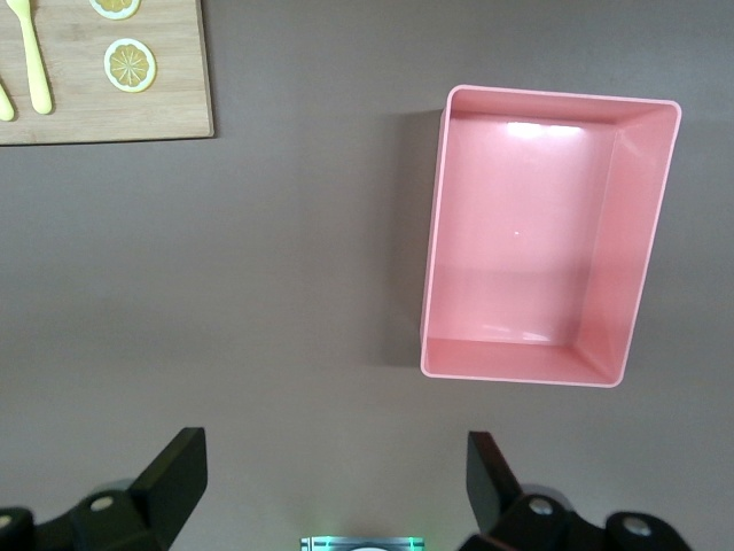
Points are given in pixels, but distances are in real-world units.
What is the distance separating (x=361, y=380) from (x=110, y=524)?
54.5 centimetres

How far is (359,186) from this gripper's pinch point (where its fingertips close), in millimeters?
440

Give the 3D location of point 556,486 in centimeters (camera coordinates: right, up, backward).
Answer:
(28.5, -31.9, -67.2)

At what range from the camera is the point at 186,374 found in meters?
0.631

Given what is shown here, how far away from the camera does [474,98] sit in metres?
0.475

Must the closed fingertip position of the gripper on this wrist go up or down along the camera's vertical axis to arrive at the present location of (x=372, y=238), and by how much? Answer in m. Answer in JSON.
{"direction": "up", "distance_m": 0.111}

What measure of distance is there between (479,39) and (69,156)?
53.1cm

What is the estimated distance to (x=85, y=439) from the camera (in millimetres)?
657

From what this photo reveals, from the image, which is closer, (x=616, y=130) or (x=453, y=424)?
(x=616, y=130)

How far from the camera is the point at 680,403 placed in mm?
637

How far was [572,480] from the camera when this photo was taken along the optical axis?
2.195 ft

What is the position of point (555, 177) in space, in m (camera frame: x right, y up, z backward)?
(0.237, 0.127, -0.564)

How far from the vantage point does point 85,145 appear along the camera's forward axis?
0.556m

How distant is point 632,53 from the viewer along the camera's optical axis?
1.730 ft

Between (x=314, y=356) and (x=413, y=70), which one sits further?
(x=314, y=356)

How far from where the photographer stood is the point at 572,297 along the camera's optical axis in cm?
60.1

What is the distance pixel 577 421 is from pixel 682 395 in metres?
0.154

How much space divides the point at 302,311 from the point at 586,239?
39.1 centimetres

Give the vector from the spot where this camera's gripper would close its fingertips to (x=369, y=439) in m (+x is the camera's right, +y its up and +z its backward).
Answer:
(0.011, -0.179, -0.491)

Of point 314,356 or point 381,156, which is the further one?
point 314,356

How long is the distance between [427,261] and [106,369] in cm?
48.0

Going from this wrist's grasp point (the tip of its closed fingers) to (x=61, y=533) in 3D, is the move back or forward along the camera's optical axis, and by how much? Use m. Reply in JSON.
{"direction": "back", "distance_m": 0.064}

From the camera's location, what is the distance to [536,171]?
562 millimetres

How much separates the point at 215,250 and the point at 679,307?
63.5 cm

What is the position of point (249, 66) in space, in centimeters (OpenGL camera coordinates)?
(-14.6, 25.5, -53.3)
